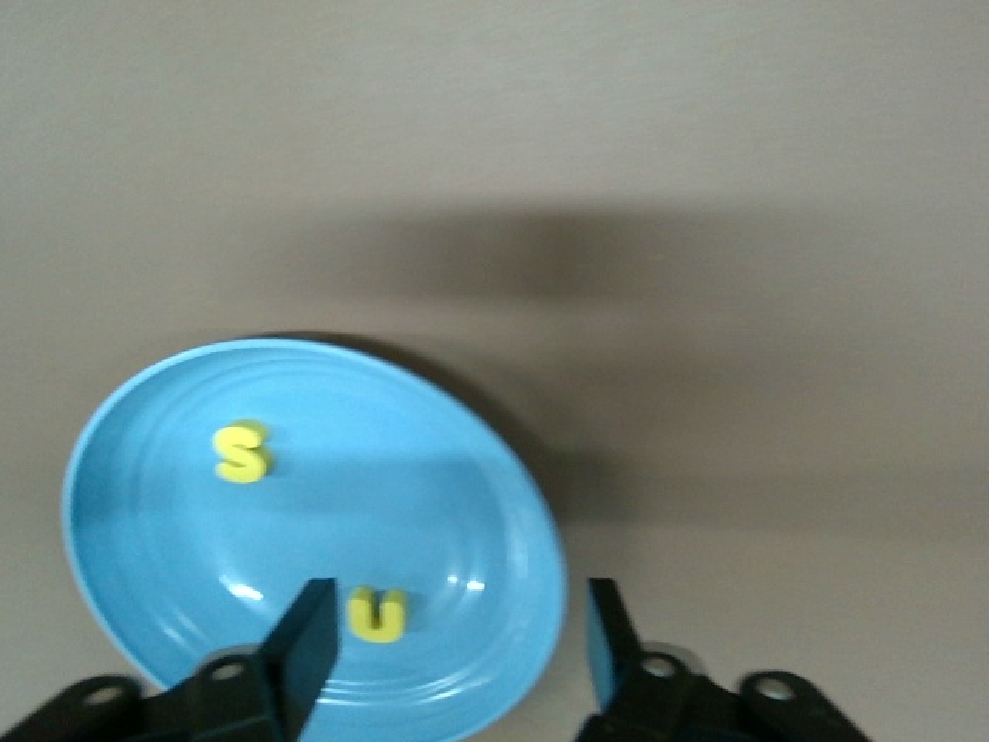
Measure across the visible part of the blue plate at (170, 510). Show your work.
Actual size ≈ 19.3 cm
Edge pixels: (74, 449), (560, 632)
Size in the image = sqrt((560 - 74)^2 + (632 - 449)^2) = 519 px
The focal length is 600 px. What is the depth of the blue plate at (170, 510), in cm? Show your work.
Distance = focal length * actual size / size in the image = 600 * 19.3 / 519 = 22.3 cm
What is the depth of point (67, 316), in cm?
22.7
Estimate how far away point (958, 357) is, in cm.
20.3
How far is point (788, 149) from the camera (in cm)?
18.4
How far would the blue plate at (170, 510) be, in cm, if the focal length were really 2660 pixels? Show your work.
Distance = focal length * actual size / size in the image = 2660 * 19.3 / 519 = 98.9 cm
